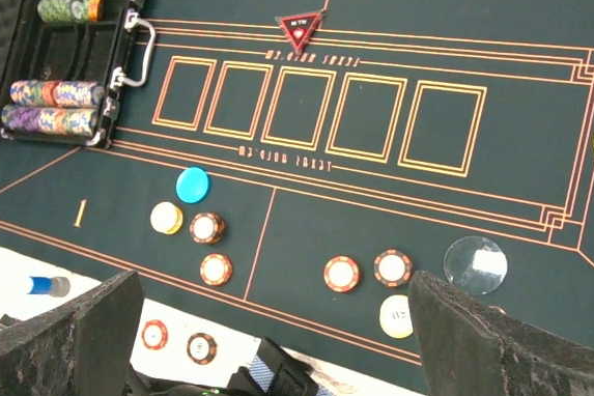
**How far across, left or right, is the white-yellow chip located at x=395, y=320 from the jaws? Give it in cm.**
11.6 cm right

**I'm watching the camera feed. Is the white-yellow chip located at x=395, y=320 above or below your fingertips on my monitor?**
below

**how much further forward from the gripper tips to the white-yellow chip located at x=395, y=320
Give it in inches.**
roughly 5.9 in

